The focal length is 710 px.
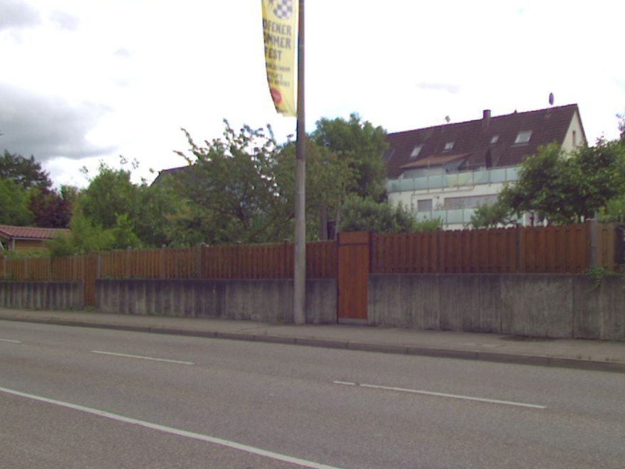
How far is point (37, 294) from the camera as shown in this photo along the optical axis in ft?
89.0

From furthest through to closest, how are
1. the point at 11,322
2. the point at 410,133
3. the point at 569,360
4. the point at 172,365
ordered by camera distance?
1. the point at 410,133
2. the point at 11,322
3. the point at 172,365
4. the point at 569,360

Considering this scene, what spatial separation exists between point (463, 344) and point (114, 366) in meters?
5.89

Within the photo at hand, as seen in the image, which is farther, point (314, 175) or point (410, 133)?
point (410, 133)

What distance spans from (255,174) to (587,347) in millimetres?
14652

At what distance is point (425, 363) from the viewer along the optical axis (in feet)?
36.1

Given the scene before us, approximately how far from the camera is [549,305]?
44.5ft

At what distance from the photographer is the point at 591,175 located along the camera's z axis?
1803 cm

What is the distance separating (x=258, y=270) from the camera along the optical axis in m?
19.4

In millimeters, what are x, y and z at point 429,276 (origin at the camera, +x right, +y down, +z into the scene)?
(2560, 893, 15417)

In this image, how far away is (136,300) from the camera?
22.8 meters

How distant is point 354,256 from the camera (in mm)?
17070

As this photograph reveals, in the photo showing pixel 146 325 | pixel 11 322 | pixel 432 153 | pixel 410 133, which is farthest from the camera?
pixel 410 133

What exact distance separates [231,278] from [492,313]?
8.33 meters

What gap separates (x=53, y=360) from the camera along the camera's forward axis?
40.0ft

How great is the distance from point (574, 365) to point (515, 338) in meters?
3.44

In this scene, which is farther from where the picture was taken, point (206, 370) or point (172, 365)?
point (172, 365)

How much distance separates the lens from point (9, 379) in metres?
10.1

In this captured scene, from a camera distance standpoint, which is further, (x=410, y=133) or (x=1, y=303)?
(x=410, y=133)

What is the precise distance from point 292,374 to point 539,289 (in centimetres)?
605

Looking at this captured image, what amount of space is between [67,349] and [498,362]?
8.37 metres

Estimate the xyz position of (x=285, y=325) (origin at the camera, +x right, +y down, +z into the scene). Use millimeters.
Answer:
(-661, 2173, 17350)

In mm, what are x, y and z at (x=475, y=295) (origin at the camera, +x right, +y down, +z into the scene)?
(3396, 1245, 14678)
